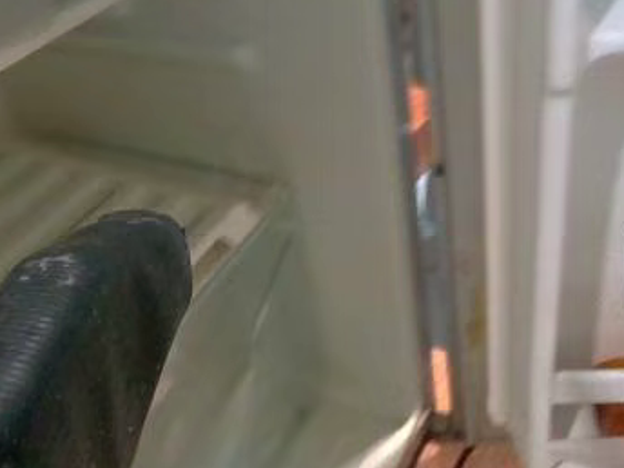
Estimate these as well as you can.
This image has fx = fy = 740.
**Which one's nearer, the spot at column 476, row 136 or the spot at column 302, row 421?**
the spot at column 476, row 136

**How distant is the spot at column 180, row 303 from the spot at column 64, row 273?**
approx. 1.2 inches

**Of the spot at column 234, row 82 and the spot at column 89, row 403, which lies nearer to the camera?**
the spot at column 89, row 403

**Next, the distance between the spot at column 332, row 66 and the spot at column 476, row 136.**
approx. 3.7 inches

